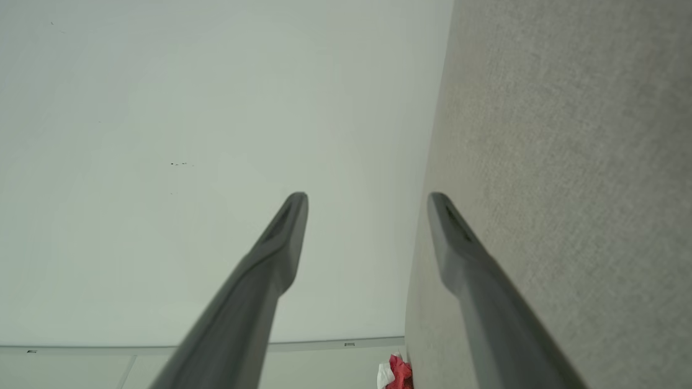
Any idea how far pixel (x=405, y=84) is from pixel (x=514, y=211), in metres? Just the number.
Answer: 0.431
Any idea how far pixel (x=155, y=59) is from pixel (x=97, y=220), in metres? Just the number.
Answer: 0.471
Any idea how far pixel (x=367, y=295) is from pixel (x=207, y=221), in metres? Just the number.
Answer: 0.538
Which one is more distant from the lens: pixel (x=207, y=221) or pixel (x=367, y=295)?
Answer: pixel (x=367, y=295)
